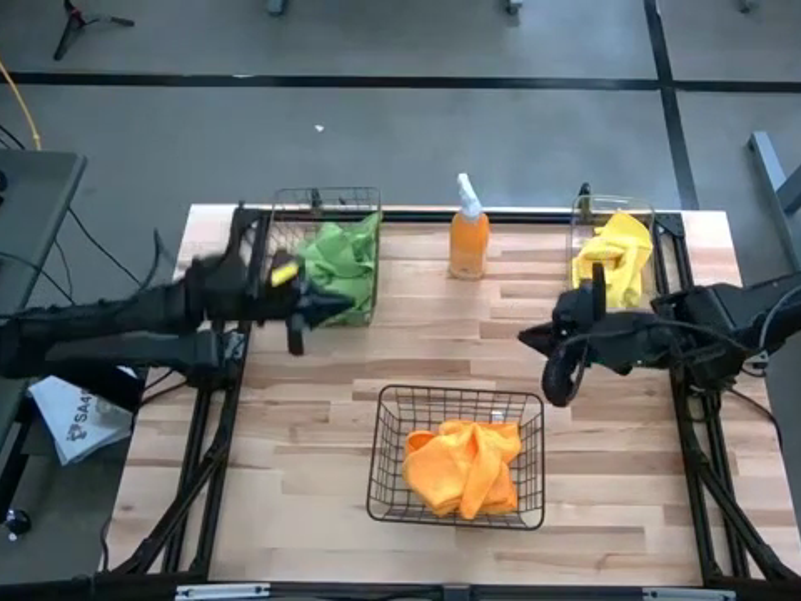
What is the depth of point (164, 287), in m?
0.756
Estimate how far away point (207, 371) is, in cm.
91.3
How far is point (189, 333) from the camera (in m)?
0.767
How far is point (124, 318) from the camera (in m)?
0.738
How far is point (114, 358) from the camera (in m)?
0.834
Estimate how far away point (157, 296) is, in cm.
75.1
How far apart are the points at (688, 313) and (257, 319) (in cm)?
58.4
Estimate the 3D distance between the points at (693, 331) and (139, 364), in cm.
83.2
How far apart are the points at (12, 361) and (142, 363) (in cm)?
17.3
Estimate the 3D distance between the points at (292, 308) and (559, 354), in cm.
39.1
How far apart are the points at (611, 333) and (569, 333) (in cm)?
5.9
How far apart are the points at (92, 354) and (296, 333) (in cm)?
35.3
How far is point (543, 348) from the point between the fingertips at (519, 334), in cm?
4.5
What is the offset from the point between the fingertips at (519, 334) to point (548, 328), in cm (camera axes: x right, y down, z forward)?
3.4, -1.1, -3.3
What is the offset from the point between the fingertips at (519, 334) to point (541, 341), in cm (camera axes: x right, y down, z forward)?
2.3, 0.6, -4.5
